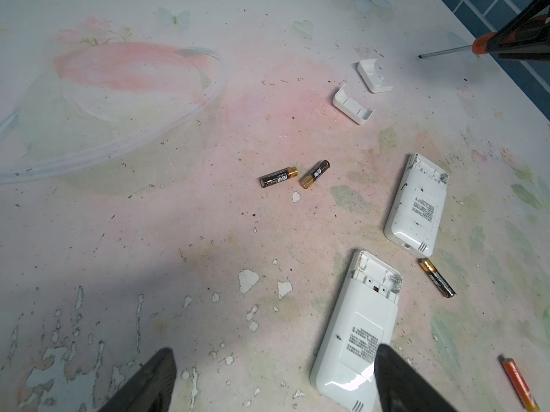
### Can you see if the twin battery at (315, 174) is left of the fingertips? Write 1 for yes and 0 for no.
0

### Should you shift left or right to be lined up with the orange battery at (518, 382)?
right

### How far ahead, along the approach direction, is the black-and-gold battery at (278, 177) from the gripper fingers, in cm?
19.3 cm

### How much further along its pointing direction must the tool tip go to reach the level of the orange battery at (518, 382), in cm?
8.1 cm

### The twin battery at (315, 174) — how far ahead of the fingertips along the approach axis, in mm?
203 mm

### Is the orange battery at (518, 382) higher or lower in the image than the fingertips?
lower

